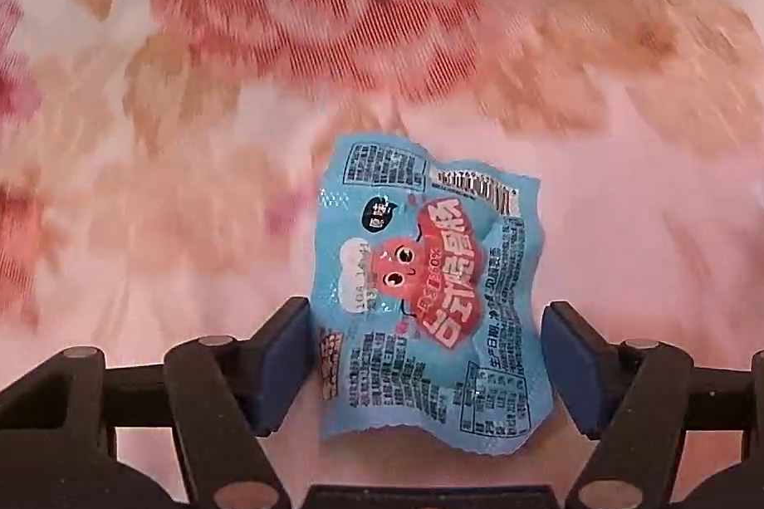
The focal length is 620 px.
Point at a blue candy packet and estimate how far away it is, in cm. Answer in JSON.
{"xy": [429, 251], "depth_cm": 15.0}
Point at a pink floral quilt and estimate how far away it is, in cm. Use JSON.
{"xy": [74, 116], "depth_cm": 18.2}
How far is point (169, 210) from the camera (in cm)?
17.5
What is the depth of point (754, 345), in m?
0.149
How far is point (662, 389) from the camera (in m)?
0.084
